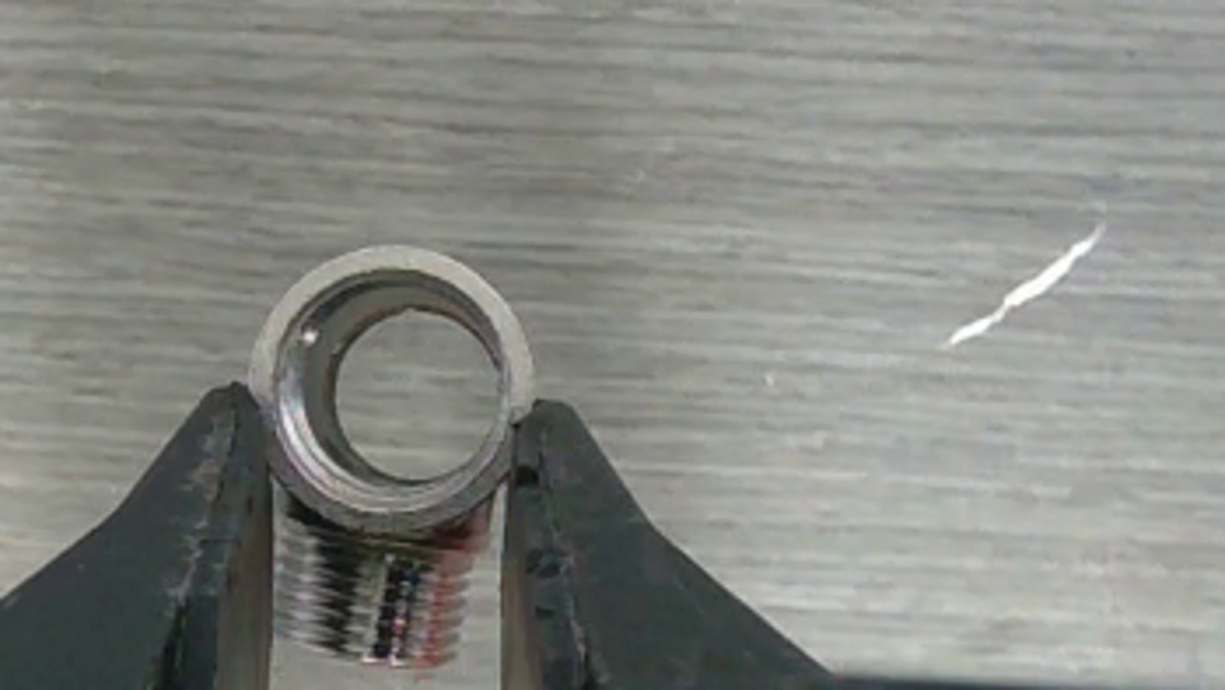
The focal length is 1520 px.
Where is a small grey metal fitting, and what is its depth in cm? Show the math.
Pixel: (379, 537)
Edge pixels: (311, 644), (430, 253)
Size in pixels = √((430 - 311)² + (644 - 253)²) = 409 px
Physical size ≈ 3.8 cm
Distance from the camera = focal length · physical size / size in pixels = 1520 · 3.8 / 409 = 14.1 cm
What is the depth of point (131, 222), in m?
0.21
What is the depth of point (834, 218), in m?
0.20
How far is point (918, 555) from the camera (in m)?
0.20
